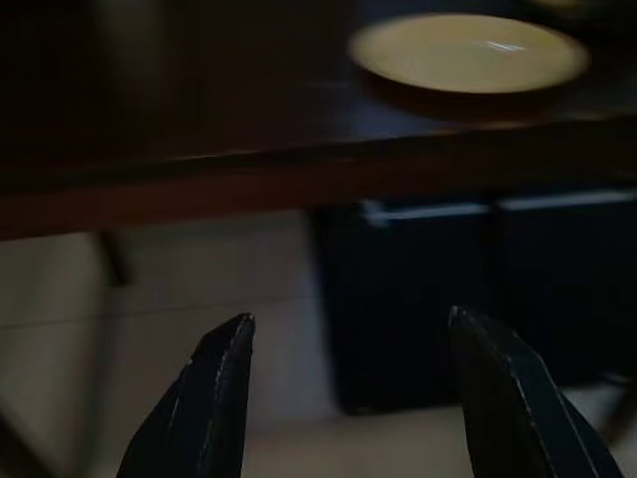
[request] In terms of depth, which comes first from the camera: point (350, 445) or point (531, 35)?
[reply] point (531, 35)
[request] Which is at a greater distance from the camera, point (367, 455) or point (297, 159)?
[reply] point (367, 455)
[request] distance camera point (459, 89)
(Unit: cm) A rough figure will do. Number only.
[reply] 46
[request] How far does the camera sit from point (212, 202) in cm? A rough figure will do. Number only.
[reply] 45
